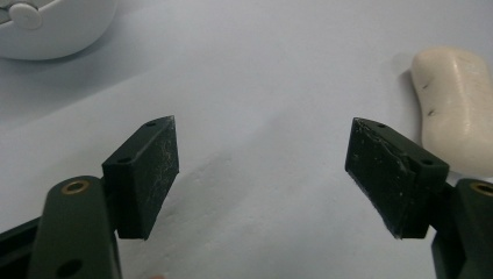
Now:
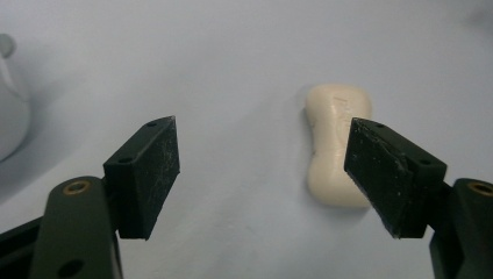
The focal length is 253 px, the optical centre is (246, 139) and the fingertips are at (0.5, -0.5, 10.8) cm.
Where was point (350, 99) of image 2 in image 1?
[473, 61]
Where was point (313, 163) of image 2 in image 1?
[433, 121]
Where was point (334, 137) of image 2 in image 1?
[462, 95]
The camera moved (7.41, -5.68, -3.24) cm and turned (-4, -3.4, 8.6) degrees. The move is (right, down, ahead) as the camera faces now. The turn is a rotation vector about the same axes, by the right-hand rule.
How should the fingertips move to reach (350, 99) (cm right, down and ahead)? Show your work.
Same point in image 1: (473, 61)
Lens distortion: small
Corrected for the turn = (473, 61) rotated by (4, 3.4, -8.6) degrees = (492, -2)
Parallax in x = 492 − 350 = 142 px
Pixels from centre = 492 − 246 = 246 px
Depth = (focal length × move right − pixels from centre × move ahead) / parallax = (253 × 7.41 − 246 × (-3.24)) / 142 = (1874.73 − (-797.04)) / 142 = 2671.77 / 142 = 18.8 cm
Right of the camera = (x − centre x) × depth / focal length = (350 − 246) × 18.8 / 253 = 7.7 cm
Down from the camera = (y − centre y) × depth / focal length = (99 − 139) × 18.8 / 253 = -3.0 cm
Offset = (right, down, depth) − fingertips = (7.7, -3.0, 18.8) − (0.5, -0.5, 10.8) = (7.2, -2.5, 8.0) cm
Is that point where the fingertips would close? no
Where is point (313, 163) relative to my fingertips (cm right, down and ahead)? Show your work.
Same point in image 1: (433, 121)
Lens distortion: small
Corrected for the turn = (433, 121) rotated by (4, 3.4, -8.6) degrees = (453, 71)
Parallax in x = 453 − 313 = 140 px
Pixels from centre = 453 − 246 = 207 px
Depth = (focal length × move right − pixels from centre × move ahead) / parallax = (253 × 7.41 − 207 × (-3.24)) / 140 = (1874.73 − (-670.68)) / 140 = 2545.41 / 140 = 18.2 cm
Right of the camera = (x − centre x) × depth / focal length = (313 − 246) × 18.2 / 253 = 4.8 cm
Down from the camera = (y − centre y) × depth / focal length = (163 − 139) × 18.2 / 253 = 1.7 cm
Offset = (right, down, depth) − fingertips = (4.8, 1.7, 18.2) − (0.5, -0.5, 10.8) = (4.3, 2.2, 7.4) cm
Is that point where the fingertips would close? no
